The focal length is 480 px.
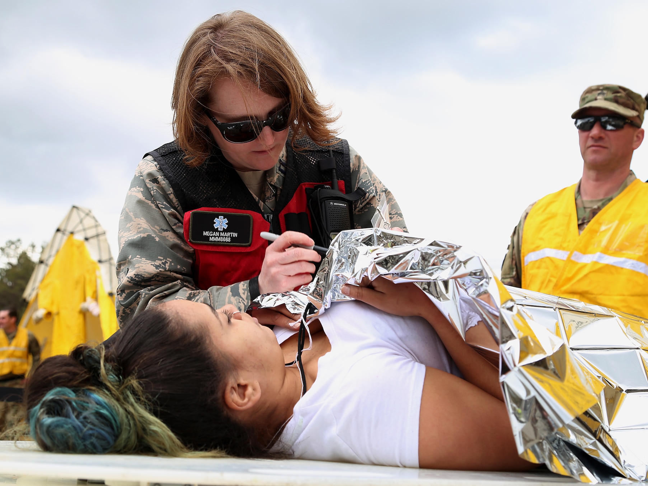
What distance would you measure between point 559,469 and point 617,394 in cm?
40

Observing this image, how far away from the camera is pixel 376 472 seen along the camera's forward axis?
3.38 feet

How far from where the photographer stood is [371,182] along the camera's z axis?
2.40m

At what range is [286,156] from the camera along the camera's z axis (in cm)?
235

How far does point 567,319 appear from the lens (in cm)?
148

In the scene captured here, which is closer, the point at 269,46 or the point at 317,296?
the point at 317,296

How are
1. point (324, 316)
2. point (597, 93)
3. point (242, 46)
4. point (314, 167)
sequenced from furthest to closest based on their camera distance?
point (597, 93) > point (314, 167) > point (242, 46) > point (324, 316)

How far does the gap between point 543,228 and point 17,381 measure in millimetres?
7273

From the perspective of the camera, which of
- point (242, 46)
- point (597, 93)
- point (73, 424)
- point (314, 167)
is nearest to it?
point (73, 424)

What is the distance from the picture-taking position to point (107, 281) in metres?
5.74

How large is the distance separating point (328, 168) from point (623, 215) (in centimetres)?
180

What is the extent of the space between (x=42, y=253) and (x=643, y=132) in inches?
284

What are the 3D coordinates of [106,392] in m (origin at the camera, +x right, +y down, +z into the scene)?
(-0.55, 0.38, 1.22)

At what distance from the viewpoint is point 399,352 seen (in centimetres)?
143

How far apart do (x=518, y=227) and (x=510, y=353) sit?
8.32 feet

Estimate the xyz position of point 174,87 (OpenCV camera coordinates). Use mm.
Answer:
(-663, -689, 2143)

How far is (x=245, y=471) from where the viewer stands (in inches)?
35.9

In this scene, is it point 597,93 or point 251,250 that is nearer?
point 251,250

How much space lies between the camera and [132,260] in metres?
1.93

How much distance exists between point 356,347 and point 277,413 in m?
0.32

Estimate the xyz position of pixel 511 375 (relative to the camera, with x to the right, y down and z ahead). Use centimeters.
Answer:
(41, 29, 104)

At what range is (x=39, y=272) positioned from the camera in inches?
272

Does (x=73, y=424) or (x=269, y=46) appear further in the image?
(x=269, y=46)
